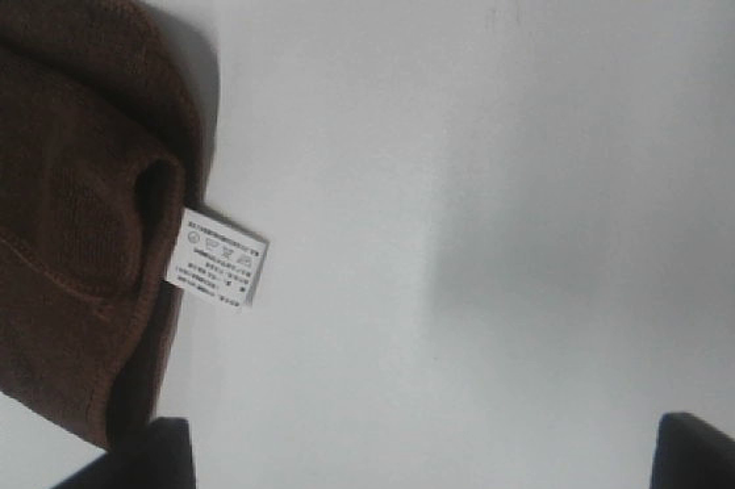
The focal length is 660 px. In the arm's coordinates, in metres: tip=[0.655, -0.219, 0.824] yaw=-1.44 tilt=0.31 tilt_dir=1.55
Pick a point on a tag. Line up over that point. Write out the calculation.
Tag: pixel (214, 263)
Spot straight below the gripper: (498, 319)
Error right in the picture ≈ -0.092 m
Error up in the picture ≈ 0.008 m
Picture right, in the arm's axes = (cos(yaw), sin(yaw)) = (cos(-1.44), sin(-1.44)) = (0.130, -0.991)
Picture up, in the arm's axes = (-sin(yaw), cos(yaw)) = (0.991, 0.130)
Move = error right * picture right + error up * picture up = -0.092 * (0.130, -0.991) + 0.008 * (0.991, 0.130) = (-0.004, 0.092) m
Goal = tip + move = (0.655, -0.219) + (-0.004, 0.092) = (0.651, -0.127) m
Distance to move = sqrt((-0.004)^2 + 0.092^2) = 0.092 m
Lined up before the move (within 0.02 m)? 0.092 >= 0.02, so no
